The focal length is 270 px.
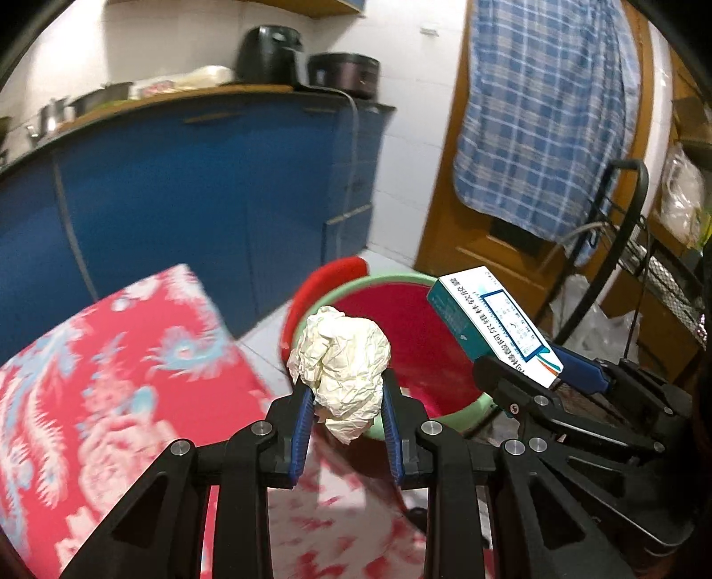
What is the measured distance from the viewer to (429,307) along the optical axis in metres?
0.376

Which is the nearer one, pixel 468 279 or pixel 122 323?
pixel 468 279

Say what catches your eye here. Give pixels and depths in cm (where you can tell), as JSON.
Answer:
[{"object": "red bin", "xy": [401, 339], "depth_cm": 41.8}, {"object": "medicine box", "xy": [494, 325], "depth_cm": 12.5}, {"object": "desk", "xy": [111, 365]}, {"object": "crumpled paper ball", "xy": [343, 365], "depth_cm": 9.4}]

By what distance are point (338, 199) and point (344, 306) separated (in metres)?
0.773

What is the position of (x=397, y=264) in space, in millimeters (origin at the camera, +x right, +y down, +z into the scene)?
(242, -202, 1368)

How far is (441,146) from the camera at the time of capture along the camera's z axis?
969 millimetres

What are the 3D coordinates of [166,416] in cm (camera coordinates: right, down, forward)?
(-14.4, 8.8, 16.8)

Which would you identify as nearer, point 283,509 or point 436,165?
point 283,509

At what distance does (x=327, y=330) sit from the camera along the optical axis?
0.098m

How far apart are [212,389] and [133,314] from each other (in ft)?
0.503

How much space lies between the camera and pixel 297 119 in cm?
64.4

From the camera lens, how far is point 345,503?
0.468 ft

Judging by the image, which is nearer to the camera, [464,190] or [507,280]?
[464,190]

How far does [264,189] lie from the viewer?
690 mm

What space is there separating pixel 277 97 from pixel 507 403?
30.51 inches

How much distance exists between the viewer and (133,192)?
1.254 feet

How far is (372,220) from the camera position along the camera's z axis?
1340mm

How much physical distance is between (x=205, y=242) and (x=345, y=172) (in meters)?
0.612
